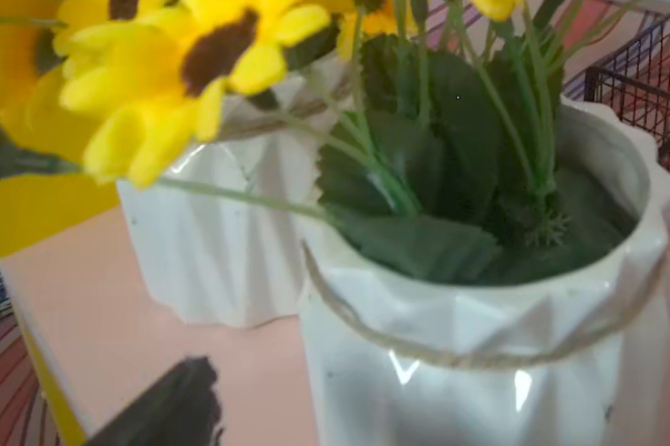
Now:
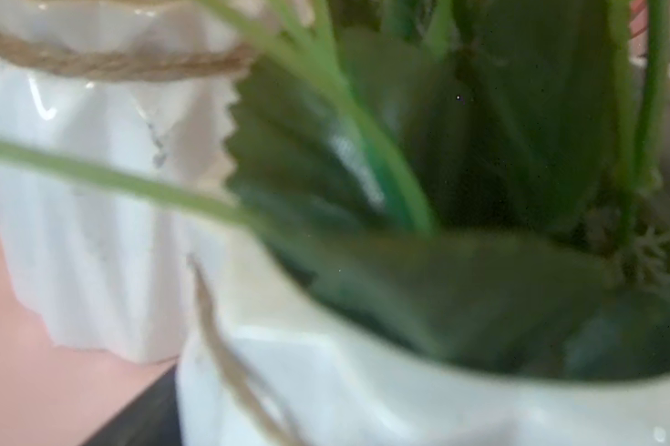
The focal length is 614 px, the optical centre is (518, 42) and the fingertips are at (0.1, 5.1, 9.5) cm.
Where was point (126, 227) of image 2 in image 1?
[230, 238]
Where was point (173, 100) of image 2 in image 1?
[254, 149]
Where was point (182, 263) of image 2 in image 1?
[275, 253]
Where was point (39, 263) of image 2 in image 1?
[172, 266]
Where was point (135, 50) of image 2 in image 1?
[228, 120]
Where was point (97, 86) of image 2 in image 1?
[207, 146]
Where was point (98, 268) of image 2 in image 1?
[214, 266]
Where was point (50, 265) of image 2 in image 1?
[181, 266]
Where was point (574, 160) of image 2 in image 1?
[505, 179]
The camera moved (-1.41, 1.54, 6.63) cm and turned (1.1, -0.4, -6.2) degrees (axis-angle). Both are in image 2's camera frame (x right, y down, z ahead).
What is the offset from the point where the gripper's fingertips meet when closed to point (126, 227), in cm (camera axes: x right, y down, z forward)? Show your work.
Match in image 1: (230, 238)
Lens distortion: small
Without the rotation = (230, 238) rotated by (-1.1, 0.4, 6.2) degrees = (213, 218)
Parallax in x = 213 − 126 = 87 px
Pixels from centre = 213 − 518 = -305 px
Depth = (focal length × move right − pixels from centre × move ahead) / parallax = (614 × (-1.41) − (-305) × 6.63) / 87 = (-865.74 − (-2022.15)) / 87 = 1156.41 / 87 = 13.3 cm
Right of the camera ≈ -8.5 cm
Down from the camera ≈ 3.7 cm
From the fingertips = (right, down, depth) − fingertips = (-8.5, 3.7, 13.3) − (0.1, 5.1, 9.5) = (-8.6, -1.4, 3.8) cm
Between the fingers? no
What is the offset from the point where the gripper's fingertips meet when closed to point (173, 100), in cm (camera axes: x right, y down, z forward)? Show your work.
Match in image 1: (254, 149)
Lens distortion: small
Without the rotation = (254, 149) rotated by (-1.1, 0.4, 6.2) degrees = (248, 132)
Parallax in x = 248 − 173 = 75 px
Pixels from centre = 248 − 518 = -270 px
Depth = (focal length × move right − pixels from centre × move ahead) / parallax = (614 × (-1.41) − (-270) × 6.63) / 75 = (-865.74 − (-1790.1)) / 75 = 924.36 / 75 = 12.3 cm
Right of the camera = (x − centre x) × depth / focal length = (173 − 518) × 12.3 / 614 = -6.9 cm
Down from the camera = (y − centre y) × depth / focal length = (100 − 42) × 12.3 / 614 = 1.2 cm
From the fingertips = (right, down, depth) − fingertips = (-6.9, 1.2, 12.3) − (0.1, 5.1, 9.5) = (-7.0, -3.9, 2.8) cm
Between the fingers? no
